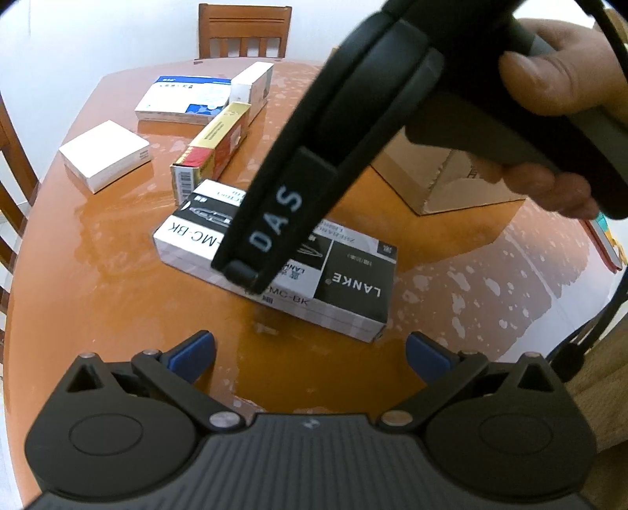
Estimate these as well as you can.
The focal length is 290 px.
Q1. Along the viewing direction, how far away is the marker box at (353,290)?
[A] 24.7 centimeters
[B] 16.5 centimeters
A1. [B] 16.5 centimeters

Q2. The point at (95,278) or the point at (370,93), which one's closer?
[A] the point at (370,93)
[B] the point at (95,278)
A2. [A] the point at (370,93)

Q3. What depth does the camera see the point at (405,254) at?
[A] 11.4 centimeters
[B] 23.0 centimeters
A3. [B] 23.0 centimeters

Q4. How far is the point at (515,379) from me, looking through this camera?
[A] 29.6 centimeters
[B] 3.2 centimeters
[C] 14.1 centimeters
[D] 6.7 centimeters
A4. [D] 6.7 centimeters

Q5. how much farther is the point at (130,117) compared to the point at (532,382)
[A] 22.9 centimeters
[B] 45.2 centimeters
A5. [A] 22.9 centimeters

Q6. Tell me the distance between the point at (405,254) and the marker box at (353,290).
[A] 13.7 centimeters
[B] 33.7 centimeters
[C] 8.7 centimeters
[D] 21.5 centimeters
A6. [C] 8.7 centimeters

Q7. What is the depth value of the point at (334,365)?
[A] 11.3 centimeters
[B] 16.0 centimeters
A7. [B] 16.0 centimeters

